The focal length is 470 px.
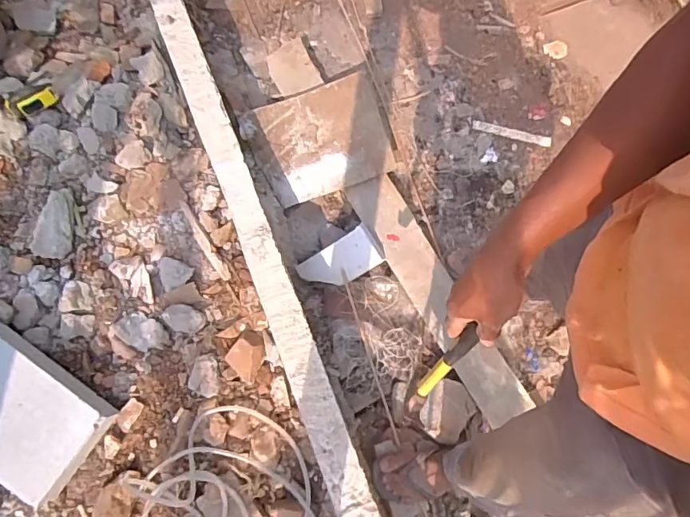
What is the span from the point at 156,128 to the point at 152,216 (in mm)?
224

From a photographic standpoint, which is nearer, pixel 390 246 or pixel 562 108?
pixel 390 246

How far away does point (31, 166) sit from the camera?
106.5 centimetres

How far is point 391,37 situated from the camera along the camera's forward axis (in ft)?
4.793

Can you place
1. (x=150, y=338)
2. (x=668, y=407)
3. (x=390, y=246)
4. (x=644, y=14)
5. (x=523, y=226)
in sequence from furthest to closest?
(x=644, y=14) > (x=390, y=246) > (x=150, y=338) > (x=523, y=226) > (x=668, y=407)

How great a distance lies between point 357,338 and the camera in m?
1.105

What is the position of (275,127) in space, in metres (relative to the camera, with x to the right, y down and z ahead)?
(-0.178, -0.335, 1.204)

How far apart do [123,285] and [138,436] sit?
318mm

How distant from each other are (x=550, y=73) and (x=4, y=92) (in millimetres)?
1540

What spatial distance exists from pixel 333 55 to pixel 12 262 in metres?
1.004

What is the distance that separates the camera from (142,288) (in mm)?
1033

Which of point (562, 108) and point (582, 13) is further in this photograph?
point (582, 13)

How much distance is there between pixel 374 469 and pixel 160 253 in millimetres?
677

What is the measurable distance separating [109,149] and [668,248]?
114.9cm

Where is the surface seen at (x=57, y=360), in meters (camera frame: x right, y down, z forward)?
(-0.591, 0.210, 0.971)

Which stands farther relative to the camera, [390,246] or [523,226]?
[390,246]

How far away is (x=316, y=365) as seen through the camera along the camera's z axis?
88.9cm

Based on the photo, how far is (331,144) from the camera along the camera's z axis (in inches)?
47.16

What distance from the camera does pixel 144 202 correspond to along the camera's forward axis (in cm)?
110.0

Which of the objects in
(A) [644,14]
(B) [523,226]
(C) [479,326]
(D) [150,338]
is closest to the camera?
(B) [523,226]

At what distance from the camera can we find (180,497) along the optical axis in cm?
92.3

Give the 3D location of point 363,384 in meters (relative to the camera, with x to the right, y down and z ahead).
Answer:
(0.045, 0.304, 1.142)

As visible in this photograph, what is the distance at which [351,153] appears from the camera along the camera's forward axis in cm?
117.9
